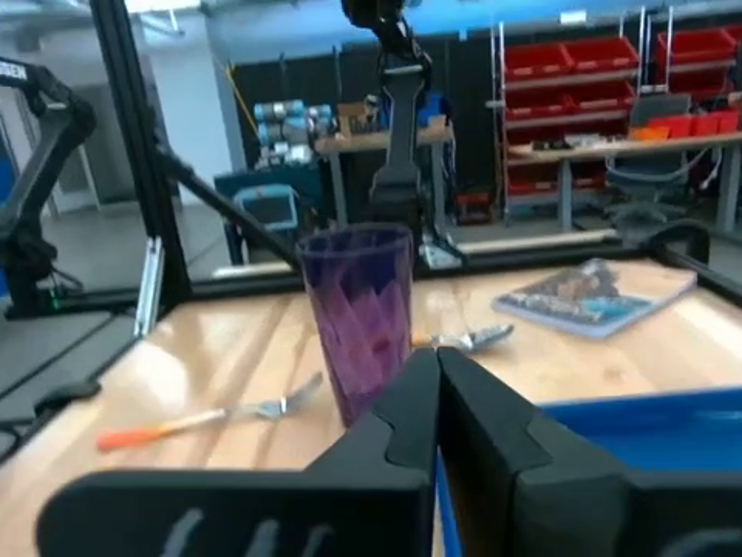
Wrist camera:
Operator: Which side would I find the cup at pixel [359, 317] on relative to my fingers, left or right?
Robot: left
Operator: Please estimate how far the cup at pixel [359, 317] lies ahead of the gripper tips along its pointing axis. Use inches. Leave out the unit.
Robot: 9.2
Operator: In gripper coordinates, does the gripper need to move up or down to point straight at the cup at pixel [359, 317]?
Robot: down
